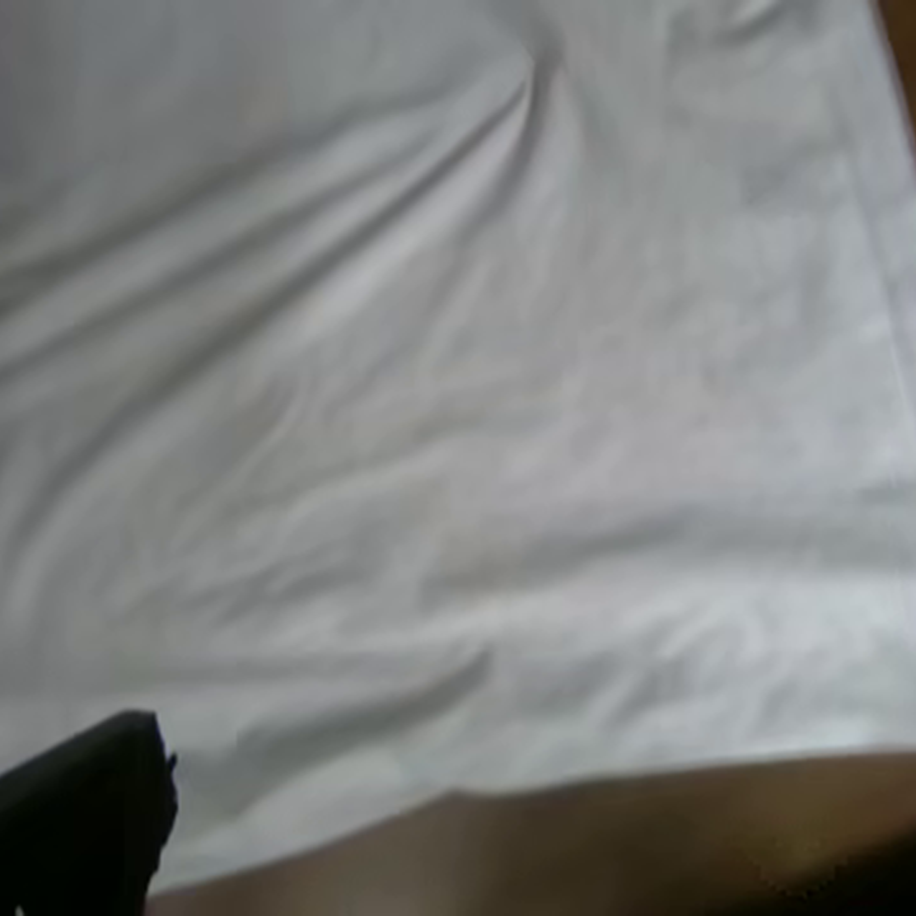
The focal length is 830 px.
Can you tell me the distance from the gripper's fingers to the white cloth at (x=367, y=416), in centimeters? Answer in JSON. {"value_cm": 24}
